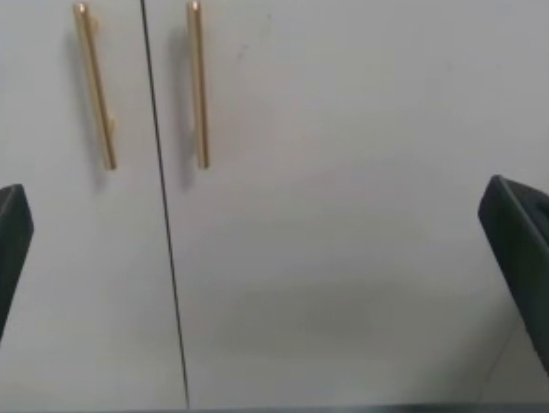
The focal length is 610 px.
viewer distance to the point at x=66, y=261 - 0.596 metres
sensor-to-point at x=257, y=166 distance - 0.542 metres
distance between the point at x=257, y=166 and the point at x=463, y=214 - 0.215 metres
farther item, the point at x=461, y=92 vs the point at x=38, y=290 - the point at x=38, y=290
